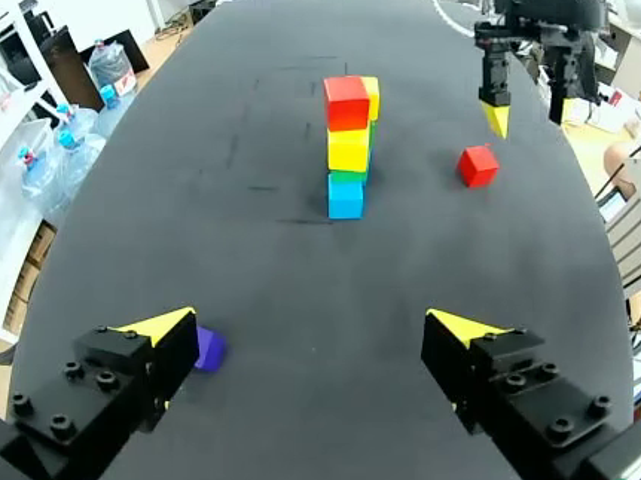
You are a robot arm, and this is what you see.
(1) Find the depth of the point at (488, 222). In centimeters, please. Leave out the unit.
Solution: 28.5
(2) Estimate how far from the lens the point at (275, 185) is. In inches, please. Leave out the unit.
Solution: 12.4
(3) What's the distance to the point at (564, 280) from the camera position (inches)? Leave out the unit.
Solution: 9.8
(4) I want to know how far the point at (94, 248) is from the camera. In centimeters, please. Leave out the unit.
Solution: 28.2
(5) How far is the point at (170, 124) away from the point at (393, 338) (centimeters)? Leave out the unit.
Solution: 37.8
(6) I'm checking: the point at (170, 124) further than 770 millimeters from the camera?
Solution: no
